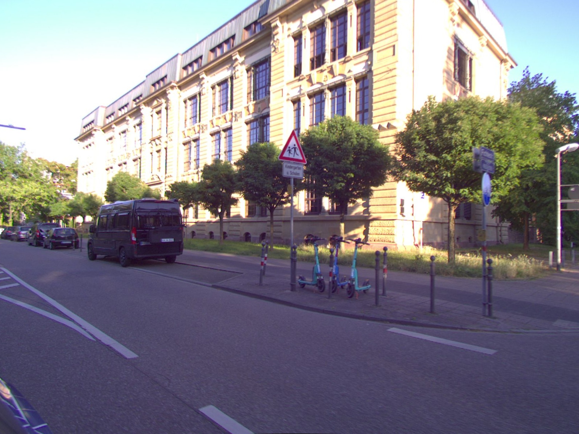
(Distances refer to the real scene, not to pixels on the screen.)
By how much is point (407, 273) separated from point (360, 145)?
191 inches

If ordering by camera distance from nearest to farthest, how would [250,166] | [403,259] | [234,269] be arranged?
[234,269] → [403,259] → [250,166]

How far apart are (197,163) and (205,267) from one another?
2440 centimetres

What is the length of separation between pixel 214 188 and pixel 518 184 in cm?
1590

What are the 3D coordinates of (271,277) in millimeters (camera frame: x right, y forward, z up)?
(-588, 11722, -1907)

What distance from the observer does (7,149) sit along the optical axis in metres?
58.8

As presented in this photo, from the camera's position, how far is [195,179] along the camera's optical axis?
121 ft

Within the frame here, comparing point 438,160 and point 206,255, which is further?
point 206,255

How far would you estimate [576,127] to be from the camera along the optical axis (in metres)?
21.1

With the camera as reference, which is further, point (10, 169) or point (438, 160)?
point (10, 169)

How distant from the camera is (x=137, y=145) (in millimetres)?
48942

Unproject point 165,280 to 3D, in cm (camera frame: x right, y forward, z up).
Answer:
(-381, 1125, -191)

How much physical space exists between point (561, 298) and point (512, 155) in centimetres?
451

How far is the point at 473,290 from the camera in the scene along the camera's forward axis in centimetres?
970

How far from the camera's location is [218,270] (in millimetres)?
13782

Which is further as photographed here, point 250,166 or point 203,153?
point 203,153

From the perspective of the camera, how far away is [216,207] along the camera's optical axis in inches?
917

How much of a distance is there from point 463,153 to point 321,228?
502 inches

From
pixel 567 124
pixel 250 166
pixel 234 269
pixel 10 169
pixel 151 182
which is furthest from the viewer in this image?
pixel 10 169

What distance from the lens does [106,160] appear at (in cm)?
5799

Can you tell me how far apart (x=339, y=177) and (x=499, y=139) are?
282 inches

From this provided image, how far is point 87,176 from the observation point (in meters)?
61.2

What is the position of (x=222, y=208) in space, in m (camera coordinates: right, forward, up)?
(-4.26, 22.90, 0.55)
